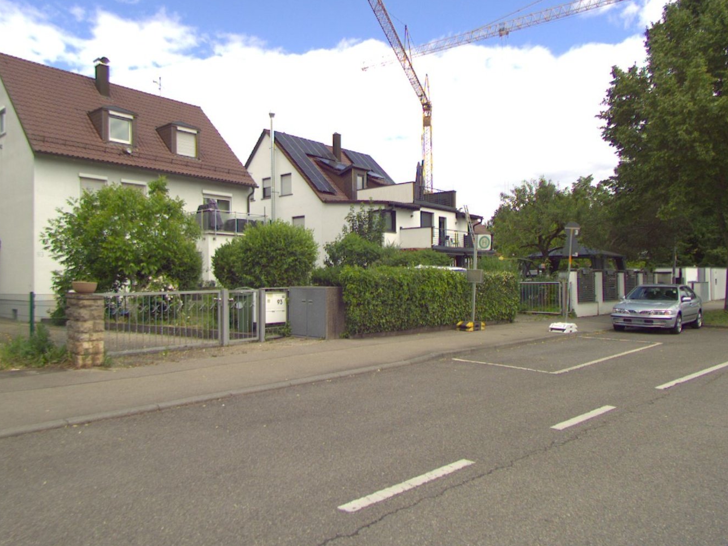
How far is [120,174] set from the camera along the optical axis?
22.3m

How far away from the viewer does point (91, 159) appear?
68.7 feet

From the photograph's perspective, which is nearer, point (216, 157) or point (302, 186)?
point (216, 157)

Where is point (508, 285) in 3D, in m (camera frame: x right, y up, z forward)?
(4.32, -0.36, 16.86)

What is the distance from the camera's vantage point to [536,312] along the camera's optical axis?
67.8ft

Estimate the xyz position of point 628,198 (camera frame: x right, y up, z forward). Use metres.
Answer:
(10.32, 2.81, 22.39)

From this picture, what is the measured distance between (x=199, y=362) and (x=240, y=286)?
13.8 feet

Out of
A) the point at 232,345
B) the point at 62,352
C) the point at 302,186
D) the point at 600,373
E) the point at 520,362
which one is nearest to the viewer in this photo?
the point at 62,352

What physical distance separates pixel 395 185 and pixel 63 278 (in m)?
20.2

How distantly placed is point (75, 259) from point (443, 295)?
488 inches

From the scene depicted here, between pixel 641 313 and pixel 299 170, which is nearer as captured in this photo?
pixel 641 313

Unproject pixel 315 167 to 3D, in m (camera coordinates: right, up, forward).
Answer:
(-3.14, 6.47, 34.55)

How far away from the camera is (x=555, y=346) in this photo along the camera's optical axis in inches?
484

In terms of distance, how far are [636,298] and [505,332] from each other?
555 cm

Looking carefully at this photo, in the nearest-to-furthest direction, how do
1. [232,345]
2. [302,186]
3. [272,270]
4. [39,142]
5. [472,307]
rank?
[232,345] < [272,270] < [472,307] < [39,142] < [302,186]

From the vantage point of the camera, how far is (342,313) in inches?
474

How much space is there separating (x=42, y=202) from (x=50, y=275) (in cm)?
273

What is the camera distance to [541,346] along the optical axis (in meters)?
12.4

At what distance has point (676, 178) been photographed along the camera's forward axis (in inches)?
858

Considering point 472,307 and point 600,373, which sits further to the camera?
point 472,307

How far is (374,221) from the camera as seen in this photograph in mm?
26428

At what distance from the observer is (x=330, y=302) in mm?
11757

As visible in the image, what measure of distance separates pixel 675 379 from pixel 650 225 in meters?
23.0
